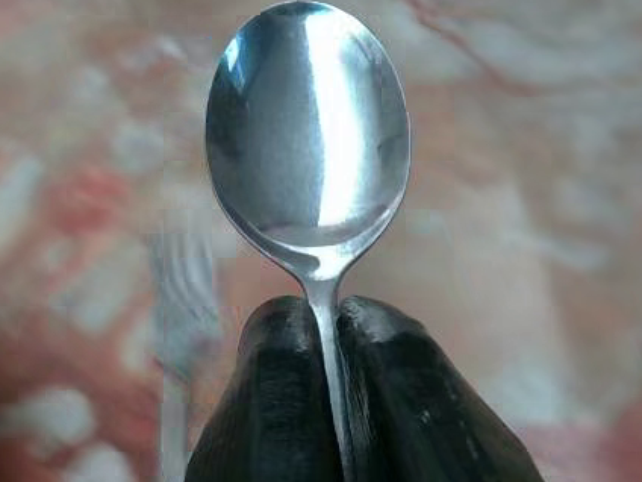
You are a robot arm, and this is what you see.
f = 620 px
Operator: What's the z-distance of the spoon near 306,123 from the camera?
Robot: 12.2 cm
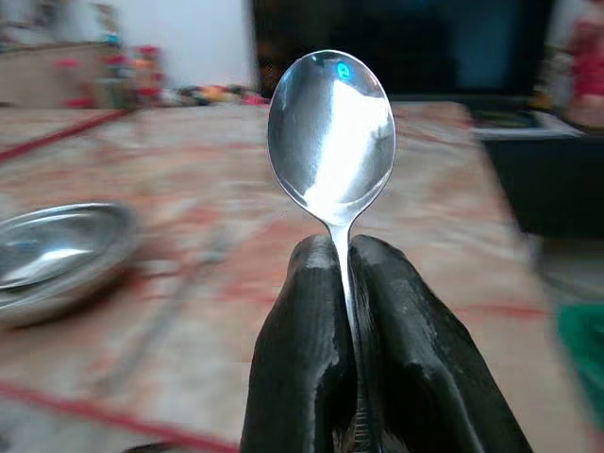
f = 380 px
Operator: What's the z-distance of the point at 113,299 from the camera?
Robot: 32.6 cm
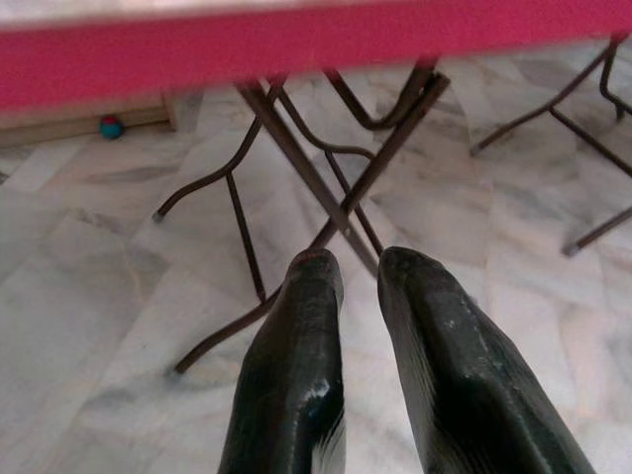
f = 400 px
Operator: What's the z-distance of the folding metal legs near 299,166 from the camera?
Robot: 47.3 cm
